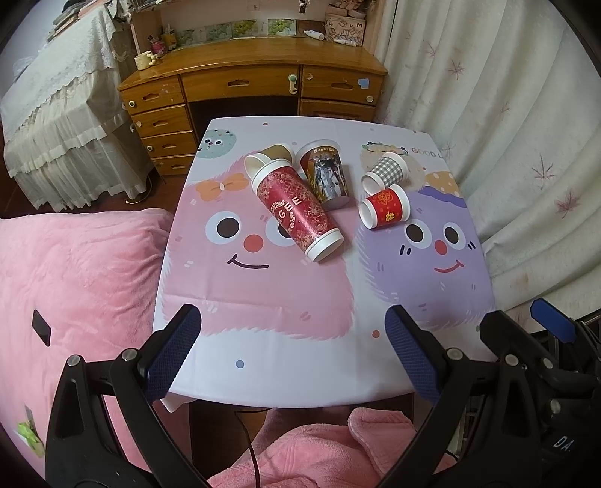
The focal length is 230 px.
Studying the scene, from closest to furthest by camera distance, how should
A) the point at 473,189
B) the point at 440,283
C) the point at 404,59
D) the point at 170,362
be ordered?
the point at 170,362 → the point at 440,283 → the point at 473,189 → the point at 404,59

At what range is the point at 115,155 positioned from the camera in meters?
0.95

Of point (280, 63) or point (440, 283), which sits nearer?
point (440, 283)

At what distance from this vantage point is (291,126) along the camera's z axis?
1.924ft

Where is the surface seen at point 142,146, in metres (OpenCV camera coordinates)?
(-0.992, -0.592, 1.180)

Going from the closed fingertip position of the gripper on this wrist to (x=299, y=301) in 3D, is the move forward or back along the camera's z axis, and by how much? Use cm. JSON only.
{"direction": "forward", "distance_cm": 23.9}

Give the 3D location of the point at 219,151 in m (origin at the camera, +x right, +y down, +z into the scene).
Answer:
(-0.191, -0.216, 0.532)

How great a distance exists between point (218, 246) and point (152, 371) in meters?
0.36

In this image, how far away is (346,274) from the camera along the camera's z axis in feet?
1.29

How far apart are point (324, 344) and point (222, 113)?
42.67 inches

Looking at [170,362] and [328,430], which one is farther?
[328,430]

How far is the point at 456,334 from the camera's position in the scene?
33.8cm

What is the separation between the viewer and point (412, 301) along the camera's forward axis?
1.219 feet

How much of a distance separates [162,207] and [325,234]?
49.50 inches

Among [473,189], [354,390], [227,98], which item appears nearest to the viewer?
[354,390]

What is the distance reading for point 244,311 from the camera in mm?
357

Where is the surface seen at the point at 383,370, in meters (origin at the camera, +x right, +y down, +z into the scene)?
(0.146, 0.219, 0.315)

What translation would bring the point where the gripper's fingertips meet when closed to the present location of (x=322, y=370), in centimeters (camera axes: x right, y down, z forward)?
(4.3, 17.3, 18.7)

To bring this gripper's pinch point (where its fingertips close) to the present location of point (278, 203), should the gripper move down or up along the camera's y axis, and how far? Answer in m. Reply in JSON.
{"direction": "up", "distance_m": 0.091}

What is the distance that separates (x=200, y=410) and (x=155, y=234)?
0.83 meters

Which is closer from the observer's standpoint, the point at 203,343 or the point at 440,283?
the point at 203,343

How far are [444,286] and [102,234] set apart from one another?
3.062 feet

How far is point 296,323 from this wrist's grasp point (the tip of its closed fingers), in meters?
0.24

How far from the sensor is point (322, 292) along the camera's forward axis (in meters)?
0.38

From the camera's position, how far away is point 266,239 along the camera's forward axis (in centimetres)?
42.0

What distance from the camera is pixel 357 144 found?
0.56 metres

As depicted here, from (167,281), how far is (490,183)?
721mm
